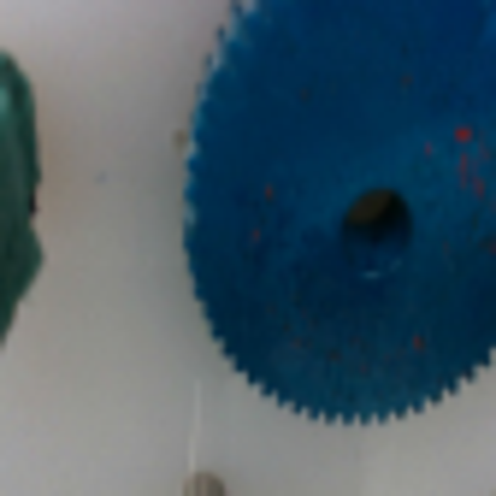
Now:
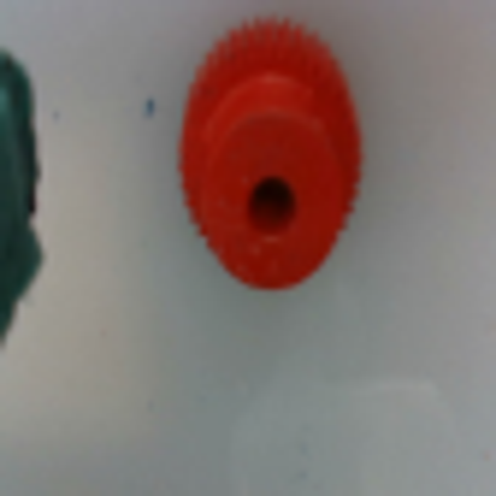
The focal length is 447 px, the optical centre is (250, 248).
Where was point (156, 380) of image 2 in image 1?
[121, 452]
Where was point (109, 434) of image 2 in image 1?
out of view
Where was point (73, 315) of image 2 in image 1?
[24, 386]
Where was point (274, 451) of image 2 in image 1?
out of view
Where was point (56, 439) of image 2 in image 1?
out of view
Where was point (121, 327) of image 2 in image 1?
[77, 399]
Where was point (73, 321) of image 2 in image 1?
[25, 392]
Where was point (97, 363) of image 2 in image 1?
[55, 434]
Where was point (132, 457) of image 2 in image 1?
out of view
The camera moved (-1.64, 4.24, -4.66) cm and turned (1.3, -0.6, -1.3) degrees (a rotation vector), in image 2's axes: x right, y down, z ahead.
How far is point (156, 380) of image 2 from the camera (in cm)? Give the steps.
Match in image 1: (121, 452)
Lens distortion: too large to triangulate
Depth ≈ 32.0 cm
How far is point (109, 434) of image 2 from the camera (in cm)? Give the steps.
Match in image 1: out of view, so can't triangulate
Depth ≈ 33.2 cm
